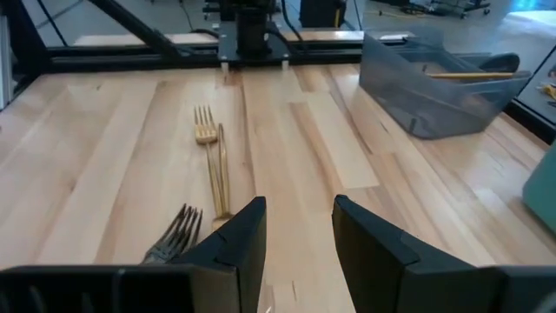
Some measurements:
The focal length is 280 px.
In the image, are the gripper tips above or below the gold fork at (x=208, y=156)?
Below.
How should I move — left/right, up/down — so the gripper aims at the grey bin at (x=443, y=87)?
17.5 cm to the right, 2.0 cm up.
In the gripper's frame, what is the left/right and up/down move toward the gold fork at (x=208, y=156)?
8.9 cm to the left, 5.7 cm down.
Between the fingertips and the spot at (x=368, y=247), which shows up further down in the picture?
The spot at (x=368, y=247).
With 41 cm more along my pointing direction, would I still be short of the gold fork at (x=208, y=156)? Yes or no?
No.
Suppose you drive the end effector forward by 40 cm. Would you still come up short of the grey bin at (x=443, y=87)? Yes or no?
No.
